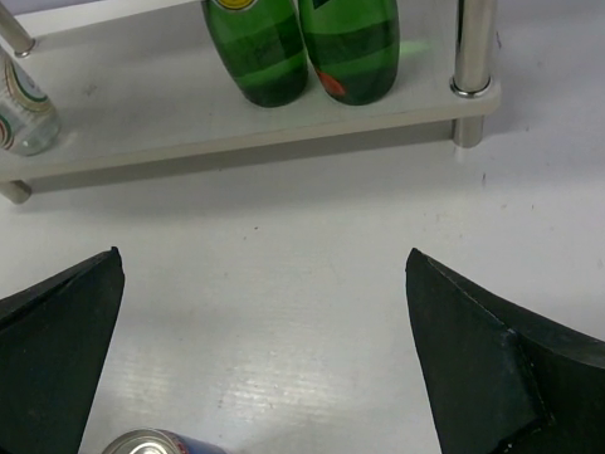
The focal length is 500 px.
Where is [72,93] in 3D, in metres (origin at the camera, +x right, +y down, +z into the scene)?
(-0.233, -0.135, 0.481)

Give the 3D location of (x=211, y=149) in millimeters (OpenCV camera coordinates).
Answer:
(-77, -66, 414)

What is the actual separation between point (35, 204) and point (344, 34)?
1.236ft

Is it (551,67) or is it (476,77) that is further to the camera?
(551,67)

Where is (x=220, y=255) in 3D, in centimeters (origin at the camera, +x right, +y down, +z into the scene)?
(-7.1, 2.5, 42.7)

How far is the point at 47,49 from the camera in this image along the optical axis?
0.53 metres

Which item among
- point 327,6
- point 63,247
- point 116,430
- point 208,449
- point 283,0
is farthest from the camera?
point 63,247

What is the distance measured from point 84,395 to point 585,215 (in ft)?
1.20

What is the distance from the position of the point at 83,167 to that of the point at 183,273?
13.5cm

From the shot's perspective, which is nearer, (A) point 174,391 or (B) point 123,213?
(A) point 174,391

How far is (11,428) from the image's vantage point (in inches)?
3.51

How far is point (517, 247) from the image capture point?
37.3 cm

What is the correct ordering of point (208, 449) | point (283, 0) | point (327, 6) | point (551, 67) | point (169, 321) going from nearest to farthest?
point (208, 449)
point (327, 6)
point (283, 0)
point (169, 321)
point (551, 67)

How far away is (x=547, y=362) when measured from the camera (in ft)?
0.24

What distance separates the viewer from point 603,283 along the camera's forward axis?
34.7 cm

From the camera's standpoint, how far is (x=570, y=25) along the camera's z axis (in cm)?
45.8

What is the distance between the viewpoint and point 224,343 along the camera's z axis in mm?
389

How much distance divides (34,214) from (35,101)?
13.6cm

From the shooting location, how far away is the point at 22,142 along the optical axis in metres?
0.43

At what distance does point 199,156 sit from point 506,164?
0.28m

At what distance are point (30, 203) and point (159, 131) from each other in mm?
195

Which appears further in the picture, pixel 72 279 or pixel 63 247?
pixel 63 247

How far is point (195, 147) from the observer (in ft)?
1.36
